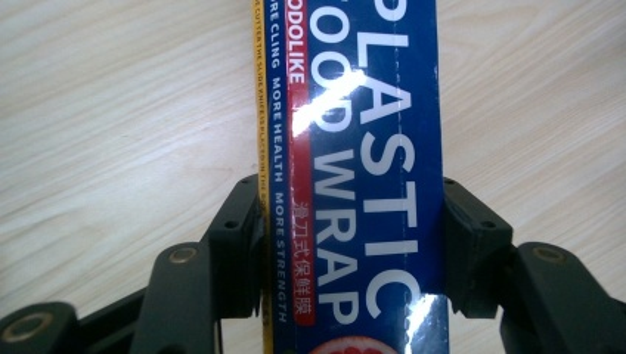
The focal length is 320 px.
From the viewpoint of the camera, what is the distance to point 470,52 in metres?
0.214

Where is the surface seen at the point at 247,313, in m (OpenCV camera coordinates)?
(-0.016, 0.033, 0.077)

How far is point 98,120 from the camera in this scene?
181mm

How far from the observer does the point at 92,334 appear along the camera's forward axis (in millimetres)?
62

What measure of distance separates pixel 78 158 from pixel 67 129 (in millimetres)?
18

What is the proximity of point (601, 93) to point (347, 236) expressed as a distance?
0.263m

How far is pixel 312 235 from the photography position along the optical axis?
0.264ft

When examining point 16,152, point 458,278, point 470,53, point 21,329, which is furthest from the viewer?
point 470,53

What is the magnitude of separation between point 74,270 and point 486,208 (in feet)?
0.696

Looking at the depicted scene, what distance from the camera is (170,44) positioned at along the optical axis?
0.185 meters

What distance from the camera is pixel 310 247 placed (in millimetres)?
80

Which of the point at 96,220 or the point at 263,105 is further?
the point at 96,220

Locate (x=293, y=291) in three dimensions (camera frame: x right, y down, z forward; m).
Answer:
(-0.005, 0.028, 0.079)

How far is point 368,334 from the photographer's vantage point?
0.080 m

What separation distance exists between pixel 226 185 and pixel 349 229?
0.128 metres

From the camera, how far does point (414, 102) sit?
0.282 ft

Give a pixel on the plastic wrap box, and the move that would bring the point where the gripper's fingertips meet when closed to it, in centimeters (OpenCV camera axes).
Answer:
(353, 177), offset (0.1, -0.7, -3.1)

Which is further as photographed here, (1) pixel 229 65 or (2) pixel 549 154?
(2) pixel 549 154
